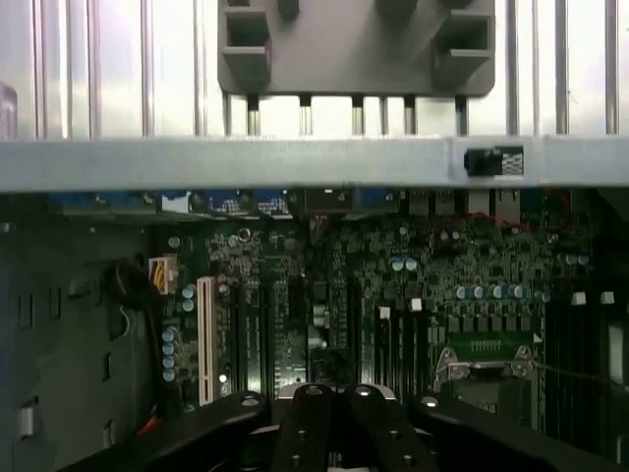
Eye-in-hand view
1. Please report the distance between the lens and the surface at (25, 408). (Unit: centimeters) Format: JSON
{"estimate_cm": 15.0}
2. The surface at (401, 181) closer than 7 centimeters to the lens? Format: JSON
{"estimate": false}
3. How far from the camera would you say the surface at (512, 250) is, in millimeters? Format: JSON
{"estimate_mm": 278}
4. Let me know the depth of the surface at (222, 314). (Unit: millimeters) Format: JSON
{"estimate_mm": 272}
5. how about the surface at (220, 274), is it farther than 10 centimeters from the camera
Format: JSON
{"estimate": true}
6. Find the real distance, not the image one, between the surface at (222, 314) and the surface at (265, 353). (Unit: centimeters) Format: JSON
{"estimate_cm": 4.1}
